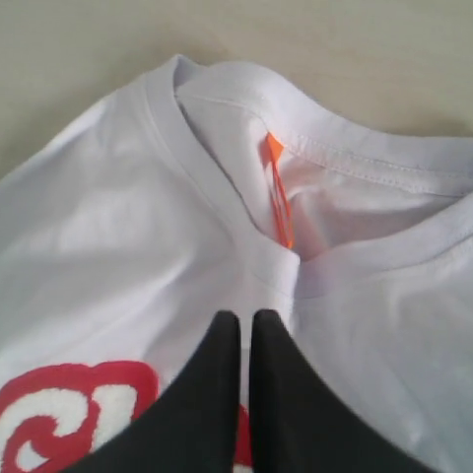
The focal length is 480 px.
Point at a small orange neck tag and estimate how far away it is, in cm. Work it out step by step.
Pixel: (281, 204)
Endpoints: (272, 135), (286, 246)
Size in the image = sqrt((286 - 272)**2 + (246 - 135)**2) = 112 px
Physical size ~ 5.2 cm
Depth = focal length * physical size / size in the image = 480 * 5.2 / 112 = 22.3 cm
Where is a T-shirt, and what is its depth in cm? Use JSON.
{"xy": [412, 278], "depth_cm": 20.8}
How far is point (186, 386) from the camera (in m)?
0.082
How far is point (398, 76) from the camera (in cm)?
21.3
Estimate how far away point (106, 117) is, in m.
0.251
